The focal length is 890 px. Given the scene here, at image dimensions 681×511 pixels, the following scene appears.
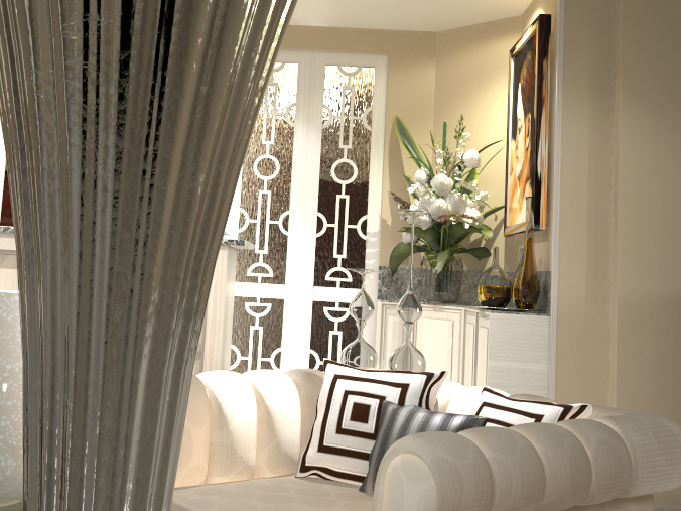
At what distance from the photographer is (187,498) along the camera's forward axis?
165 centimetres

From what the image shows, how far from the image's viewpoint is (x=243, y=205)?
457 cm

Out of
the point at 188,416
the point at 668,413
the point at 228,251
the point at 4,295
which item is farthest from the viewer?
the point at 668,413

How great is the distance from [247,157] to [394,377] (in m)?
2.88

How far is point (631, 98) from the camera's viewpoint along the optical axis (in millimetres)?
3451

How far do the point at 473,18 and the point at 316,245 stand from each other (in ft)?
4.51

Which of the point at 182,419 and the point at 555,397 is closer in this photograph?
the point at 182,419

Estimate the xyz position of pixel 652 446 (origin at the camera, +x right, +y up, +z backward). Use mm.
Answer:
(508, -310, -1519)

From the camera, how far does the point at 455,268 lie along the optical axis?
13.7 ft

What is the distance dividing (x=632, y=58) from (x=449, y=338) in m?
1.47

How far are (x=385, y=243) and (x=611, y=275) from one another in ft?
4.42

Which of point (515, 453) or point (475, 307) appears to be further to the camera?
point (475, 307)

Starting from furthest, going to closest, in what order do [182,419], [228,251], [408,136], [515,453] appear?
[408,136], [228,251], [515,453], [182,419]

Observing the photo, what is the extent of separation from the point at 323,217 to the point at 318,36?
0.94m

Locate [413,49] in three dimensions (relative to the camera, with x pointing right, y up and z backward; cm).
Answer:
(38, 107, -459)

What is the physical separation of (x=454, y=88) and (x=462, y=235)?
817mm

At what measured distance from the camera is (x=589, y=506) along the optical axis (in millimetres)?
1489

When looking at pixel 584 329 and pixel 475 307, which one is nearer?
pixel 584 329

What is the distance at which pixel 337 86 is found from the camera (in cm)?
459

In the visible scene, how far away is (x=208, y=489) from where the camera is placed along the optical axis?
5.65ft

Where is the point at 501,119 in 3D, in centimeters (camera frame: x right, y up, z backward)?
(77, 66, -430)

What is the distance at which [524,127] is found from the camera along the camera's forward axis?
386cm

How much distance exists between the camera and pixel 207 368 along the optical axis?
3.01m
